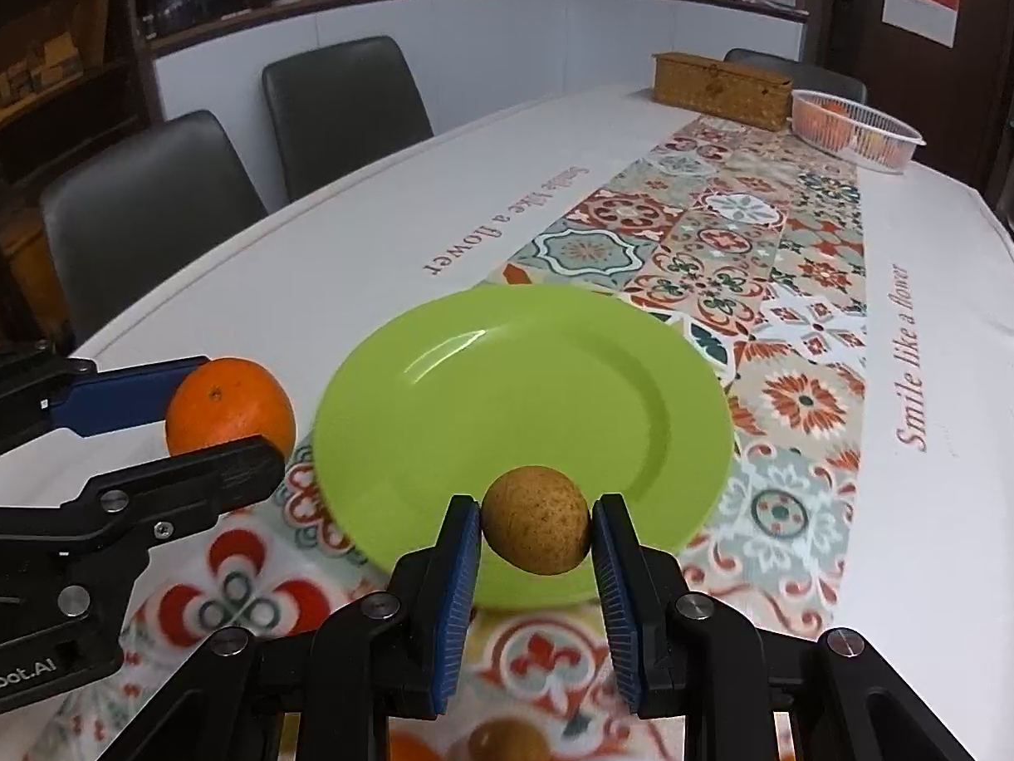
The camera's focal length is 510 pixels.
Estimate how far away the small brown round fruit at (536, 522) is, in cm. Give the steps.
Physical size ≈ 2.6 cm
Edge pixels: (536, 465), (536, 575)
Size in pixels = 575 − 465 = 110 px
Depth = focal length × physical size ÷ size in pixels = 510 × 2.6 ÷ 110 = 12.1 cm
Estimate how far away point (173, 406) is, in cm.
12.0
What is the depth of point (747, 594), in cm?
20.4
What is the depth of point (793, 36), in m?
1.322
